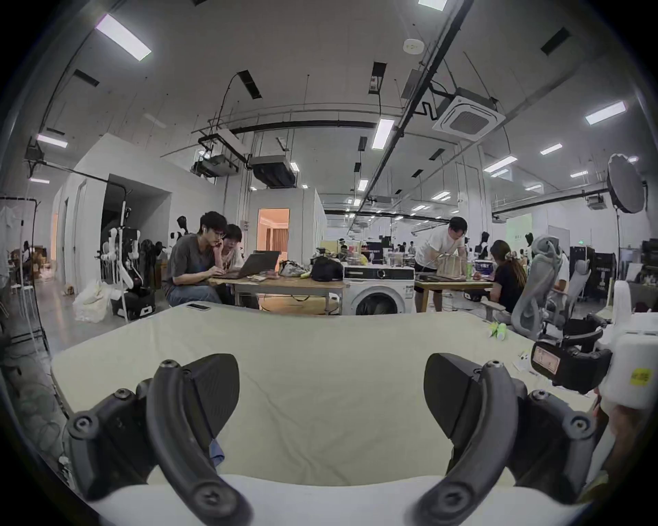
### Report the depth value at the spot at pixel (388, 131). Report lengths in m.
Roughly 3.24 m from the viewpoint.

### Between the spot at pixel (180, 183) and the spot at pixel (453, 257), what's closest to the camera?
It looks like the spot at pixel (453, 257) is nearer.

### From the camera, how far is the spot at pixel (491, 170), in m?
Maybe 3.75 m.

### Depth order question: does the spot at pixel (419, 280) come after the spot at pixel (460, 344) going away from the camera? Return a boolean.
True

